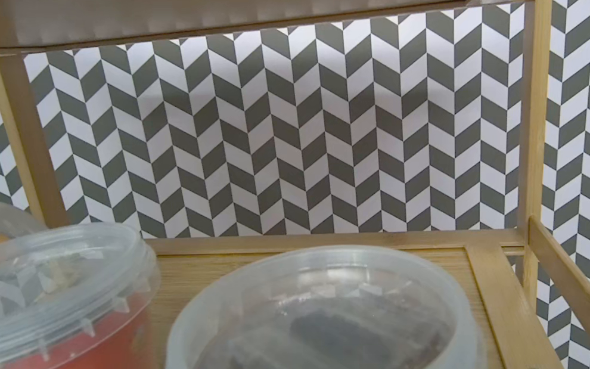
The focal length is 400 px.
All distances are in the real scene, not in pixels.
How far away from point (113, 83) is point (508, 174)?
0.40 meters

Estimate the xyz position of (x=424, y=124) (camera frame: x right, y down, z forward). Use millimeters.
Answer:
(127, -55, 375)

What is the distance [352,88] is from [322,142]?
57 millimetres

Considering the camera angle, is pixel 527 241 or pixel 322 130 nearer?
pixel 527 241

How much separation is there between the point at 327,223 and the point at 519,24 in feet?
0.83

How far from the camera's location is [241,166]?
41.1 cm

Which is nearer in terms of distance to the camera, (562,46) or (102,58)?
(562,46)

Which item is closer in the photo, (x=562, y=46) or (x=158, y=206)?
(x=562, y=46)

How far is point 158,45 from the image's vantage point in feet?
1.25

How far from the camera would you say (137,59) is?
0.39 m

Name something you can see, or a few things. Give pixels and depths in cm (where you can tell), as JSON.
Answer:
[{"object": "seed container", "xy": [322, 350]}, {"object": "red tomato tub", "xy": [25, 350], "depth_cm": 11.3}]

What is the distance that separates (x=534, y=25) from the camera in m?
0.21

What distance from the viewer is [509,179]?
38.4 centimetres

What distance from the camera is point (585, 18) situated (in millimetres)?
333

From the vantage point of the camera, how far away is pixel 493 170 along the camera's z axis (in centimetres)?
38.2

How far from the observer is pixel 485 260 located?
227 mm

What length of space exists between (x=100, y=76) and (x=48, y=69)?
0.05 meters

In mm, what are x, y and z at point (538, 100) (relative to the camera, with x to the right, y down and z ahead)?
(141, -46, 219)
